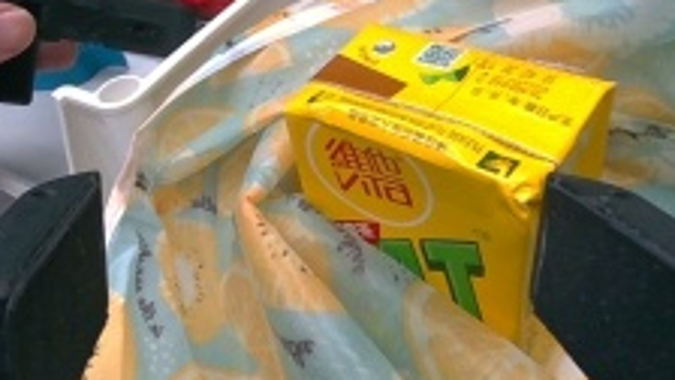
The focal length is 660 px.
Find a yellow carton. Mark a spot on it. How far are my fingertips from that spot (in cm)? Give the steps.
Where the fingertips would meet: pixel (312, 209), depth: about 11.2 cm
Yellow carton: pixel (438, 128), depth: about 13.8 cm
Forward = object depth - fingertip depth = 13.8 - 11.2 = 2.6 cm
Right of the fingertips: about 2.8 cm
Down from the fingertips: about -1.6 cm
Straight-line distance = sqrt(forward^2 + right^2 + down^2) = sqrt(2.6^2 + 2.8^2 + (-1.6)^2) = 4.1 cm
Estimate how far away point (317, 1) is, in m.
0.232
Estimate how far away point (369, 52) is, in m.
0.164
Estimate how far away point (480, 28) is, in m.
0.189
